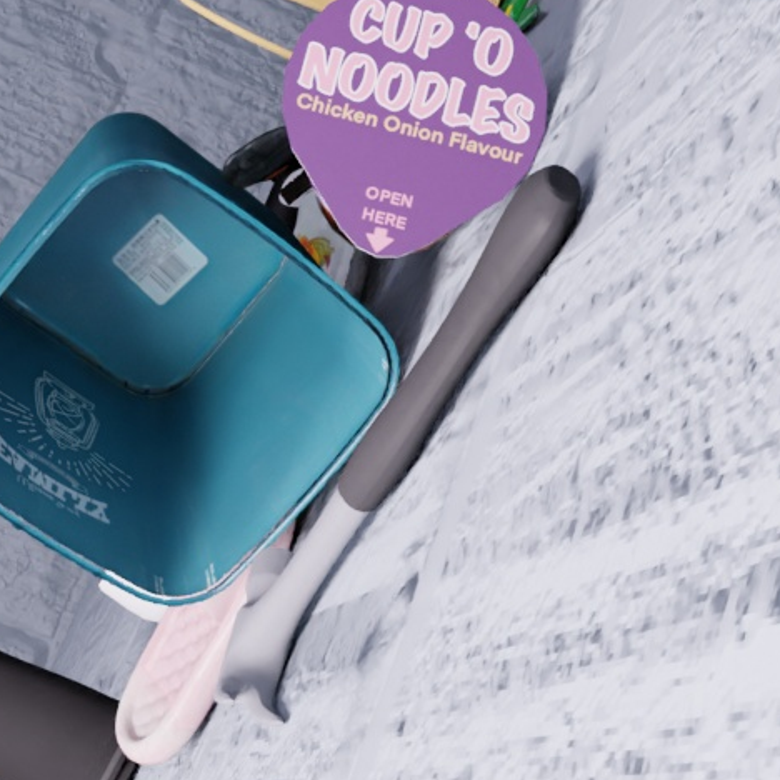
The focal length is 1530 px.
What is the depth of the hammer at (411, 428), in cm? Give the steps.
Edges: (560, 166), (241, 697)
Real span across the line of sight ≈ 26.7 cm
Span in the image = √((560 − 241)² + (697 − 166)²) = 619 px
Depth = focal length × real span / span in the image = 1530 × 26.7 / 619 = 66.0 cm
